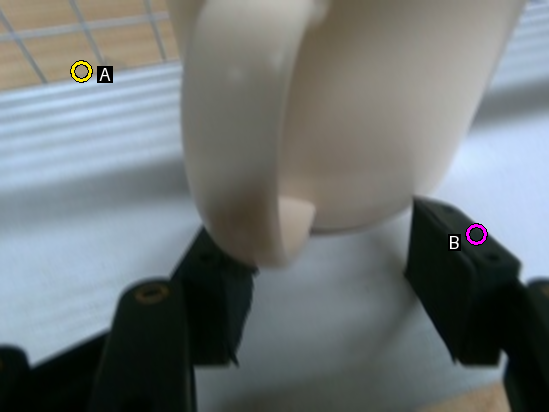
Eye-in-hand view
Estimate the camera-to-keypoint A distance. 18.8 centimetres.
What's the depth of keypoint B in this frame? 7.4 centimetres.
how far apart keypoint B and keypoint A 19.2 centimetres.
